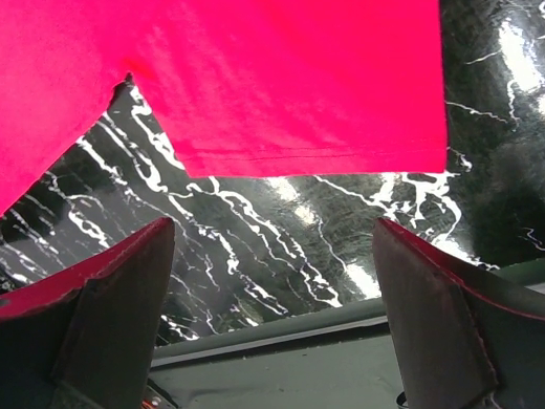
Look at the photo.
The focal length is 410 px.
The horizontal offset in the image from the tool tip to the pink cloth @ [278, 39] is 3 millimetres right.
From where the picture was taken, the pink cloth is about 230 millimetres away.
